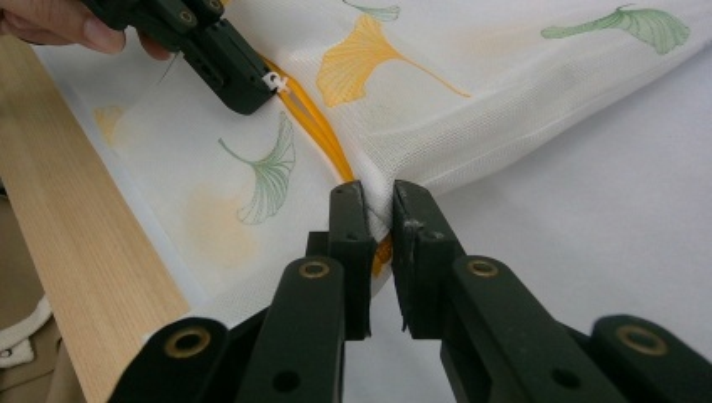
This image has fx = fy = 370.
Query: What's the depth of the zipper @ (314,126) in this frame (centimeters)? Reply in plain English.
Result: Around 16.5 centimetres.
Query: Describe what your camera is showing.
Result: Black gripper jaws hold a white cloth with a leaf print and a yellow strip, while a hand works another black gripper at the upper left.
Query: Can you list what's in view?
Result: Patterned white fabric, yellow strip, black grippers, a hand, wooden edge
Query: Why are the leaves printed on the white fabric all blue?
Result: They aren't blue; the printed leaves are green and yellow.
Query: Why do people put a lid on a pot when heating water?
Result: A lid keeps heat in, so the water boils sooner.
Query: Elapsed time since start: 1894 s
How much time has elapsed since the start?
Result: 1894 seconds
